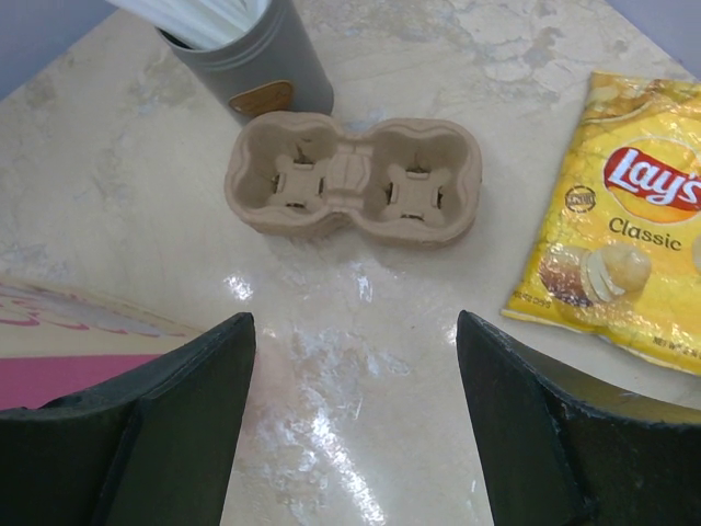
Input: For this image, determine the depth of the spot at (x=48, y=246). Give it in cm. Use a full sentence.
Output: Along the camera's viewing axis, the spot at (x=48, y=246) is 49.3 cm out.
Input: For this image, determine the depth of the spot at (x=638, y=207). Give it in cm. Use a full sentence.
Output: Along the camera's viewing axis, the spot at (x=638, y=207) is 34.9 cm out.
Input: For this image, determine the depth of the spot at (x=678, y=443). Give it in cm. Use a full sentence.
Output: Along the camera's viewing axis, the spot at (x=678, y=443) is 4.7 cm out.
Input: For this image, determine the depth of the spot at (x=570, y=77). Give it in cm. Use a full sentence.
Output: Along the camera's viewing axis, the spot at (x=570, y=77) is 40.8 cm out.
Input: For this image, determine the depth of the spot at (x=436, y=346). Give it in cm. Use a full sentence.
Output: Along the camera's viewing axis, the spot at (x=436, y=346) is 38.4 cm out.
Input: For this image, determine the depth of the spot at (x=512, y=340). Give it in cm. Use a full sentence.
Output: Along the camera's viewing axis, the spot at (x=512, y=340) is 11.3 cm out.
